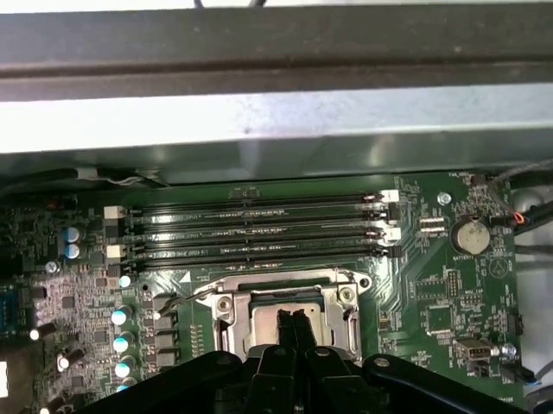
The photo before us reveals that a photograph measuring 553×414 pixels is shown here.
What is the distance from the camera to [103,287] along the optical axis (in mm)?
195

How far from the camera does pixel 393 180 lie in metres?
0.21

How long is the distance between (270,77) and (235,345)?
17.2 cm

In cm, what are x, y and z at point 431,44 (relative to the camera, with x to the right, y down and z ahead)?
(2.3, -2.5, 4.9)

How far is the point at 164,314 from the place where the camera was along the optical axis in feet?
0.62

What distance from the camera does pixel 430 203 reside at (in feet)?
0.68

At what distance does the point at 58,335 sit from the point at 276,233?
0.14 metres

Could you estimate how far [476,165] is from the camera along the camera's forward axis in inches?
7.46

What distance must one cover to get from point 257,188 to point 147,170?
0.06 m

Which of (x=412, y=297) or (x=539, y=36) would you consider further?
(x=412, y=297)

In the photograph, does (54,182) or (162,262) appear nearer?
(54,182)

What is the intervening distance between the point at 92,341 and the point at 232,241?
0.10 metres

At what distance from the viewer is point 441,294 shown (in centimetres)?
20.7

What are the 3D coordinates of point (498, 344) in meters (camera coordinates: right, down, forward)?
(0.138, 0.081, 0.209)

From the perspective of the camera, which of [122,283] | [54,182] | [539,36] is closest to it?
[539,36]

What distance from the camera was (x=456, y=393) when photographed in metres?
0.09

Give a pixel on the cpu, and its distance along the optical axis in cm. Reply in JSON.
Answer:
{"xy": [263, 322], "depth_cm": 19.0}

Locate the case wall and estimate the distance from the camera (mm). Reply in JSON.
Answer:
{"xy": [277, 129], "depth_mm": 50}

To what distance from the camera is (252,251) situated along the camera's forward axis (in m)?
0.20
